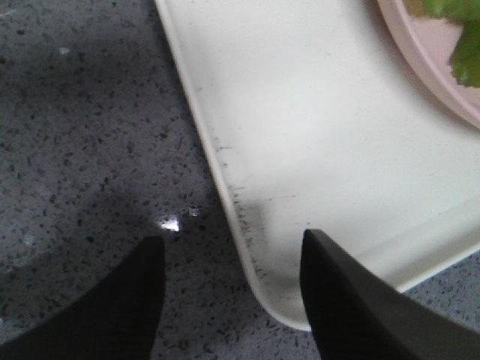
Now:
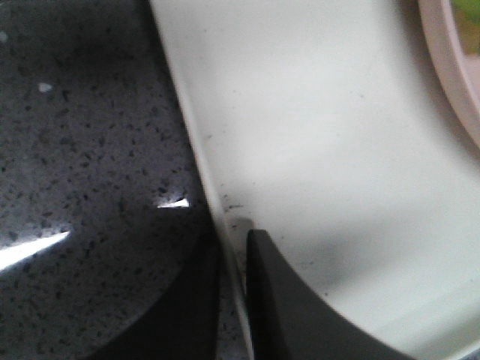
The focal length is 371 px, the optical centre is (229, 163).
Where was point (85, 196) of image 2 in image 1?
[99, 137]
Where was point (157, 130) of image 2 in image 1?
[156, 83]
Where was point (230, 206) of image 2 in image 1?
[221, 147]
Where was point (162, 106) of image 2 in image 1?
[159, 63]
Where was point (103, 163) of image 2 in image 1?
[113, 110]
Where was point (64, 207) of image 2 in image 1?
[82, 146]
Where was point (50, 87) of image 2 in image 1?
[68, 48]
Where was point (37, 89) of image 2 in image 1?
[57, 50]
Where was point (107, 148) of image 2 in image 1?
[116, 98]
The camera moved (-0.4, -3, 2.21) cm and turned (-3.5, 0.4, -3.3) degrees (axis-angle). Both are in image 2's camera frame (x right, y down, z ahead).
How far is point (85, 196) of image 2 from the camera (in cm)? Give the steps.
Match in image 1: (99, 137)
Lens distortion: small
Without the rotation = (99, 137) rotated by (3.5, -0.4, 3.3) degrees = (98, 106)
Parallax in y = 106 - 196 = -90 px
Pixels from centre = 106 - 163 = -57 px
Depth = (focal length · move down - pixels from centre · move ahead) / parallax = (371 · (-3) - (-57) · 2.21) / (-90) = (-1113 - (-125.97)) / (-90) = -987.03 / (-90) = 11.0 cm
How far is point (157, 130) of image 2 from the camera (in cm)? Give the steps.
Match in image 1: (156, 83)
Lens distortion: small
Without the rotation = (156, 83) rotated by (3.5, -0.4, 3.3) degrees = (158, 55)
Parallax in y = 55 - 130 = -75 px
Pixels from centre = 55 - 163 = -108 px
Depth = (focal length · move down - pixels from centre · move ahead) / parallax = (371 · (-3) - (-108) · 2.21) / (-75) = (-1113 - (-238.68)) / (-75) = -874.32 / (-75) = 11.7 cm
